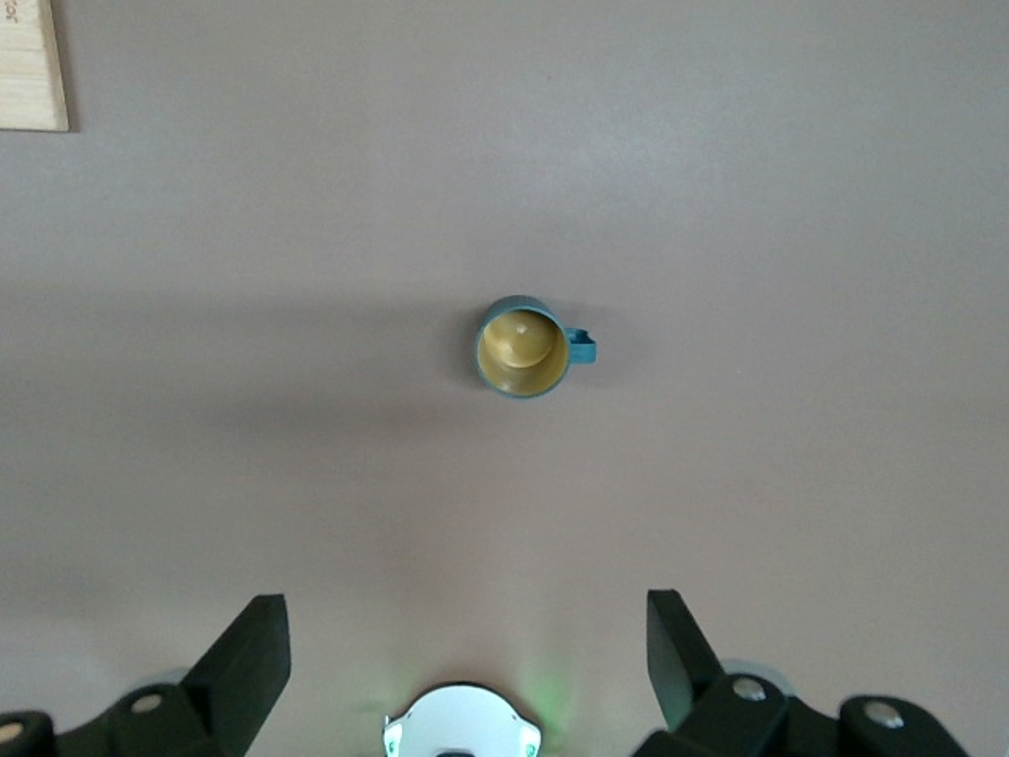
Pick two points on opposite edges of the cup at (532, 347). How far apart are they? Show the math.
Physical span ≈ 9.2 cm
Edge pixels: (502, 393), (554, 316)
Span in pixels = √((554 − 502)² + (393 − 316)²) = 93 px
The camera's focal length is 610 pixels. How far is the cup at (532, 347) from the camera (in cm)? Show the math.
Distance from the camera = focal length × physical span ÷ span in pixels = 610 × 9.2 ÷ 93 = 60.3 cm
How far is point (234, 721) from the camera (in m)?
0.12
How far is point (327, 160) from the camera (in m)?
0.56
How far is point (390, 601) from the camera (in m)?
0.69
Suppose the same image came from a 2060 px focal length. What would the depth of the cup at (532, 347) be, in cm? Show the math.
Distance from the camera = focal length × physical span ÷ span in pixels = 2060 × 9.2 ÷ 93 = 203.8 cm
